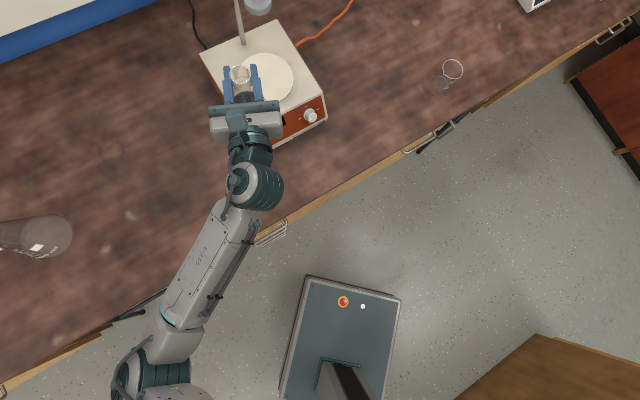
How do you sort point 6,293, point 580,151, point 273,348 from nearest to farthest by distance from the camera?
point 6,293 → point 273,348 → point 580,151

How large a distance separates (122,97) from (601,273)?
2.469 meters

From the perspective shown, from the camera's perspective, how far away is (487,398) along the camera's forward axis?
4.790 ft

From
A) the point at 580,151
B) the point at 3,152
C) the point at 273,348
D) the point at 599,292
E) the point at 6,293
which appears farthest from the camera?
the point at 580,151

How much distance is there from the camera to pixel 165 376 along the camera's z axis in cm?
47.1

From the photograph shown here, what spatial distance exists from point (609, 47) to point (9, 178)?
3.149 meters

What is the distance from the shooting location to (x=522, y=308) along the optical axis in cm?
169.7

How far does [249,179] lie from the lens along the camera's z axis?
0.430m

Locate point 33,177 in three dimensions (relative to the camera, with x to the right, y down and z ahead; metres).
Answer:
(-0.633, -0.050, 0.673)

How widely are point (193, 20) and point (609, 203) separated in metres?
2.416

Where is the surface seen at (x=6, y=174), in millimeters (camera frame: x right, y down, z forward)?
(-687, -56, 668)

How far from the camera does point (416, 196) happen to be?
5.674 feet

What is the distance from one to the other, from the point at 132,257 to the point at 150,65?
462 mm

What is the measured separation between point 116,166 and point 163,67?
26.7 centimetres

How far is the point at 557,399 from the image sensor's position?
4.130ft

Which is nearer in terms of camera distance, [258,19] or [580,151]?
[258,19]

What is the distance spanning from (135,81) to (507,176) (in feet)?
6.259

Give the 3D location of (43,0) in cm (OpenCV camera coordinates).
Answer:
(-55.5, -40.0, 61.2)

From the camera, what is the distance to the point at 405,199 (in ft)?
5.639

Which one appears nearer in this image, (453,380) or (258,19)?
(258,19)

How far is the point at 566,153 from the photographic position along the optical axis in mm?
1892

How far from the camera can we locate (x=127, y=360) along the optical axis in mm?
475

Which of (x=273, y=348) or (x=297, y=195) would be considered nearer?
(x=297, y=195)
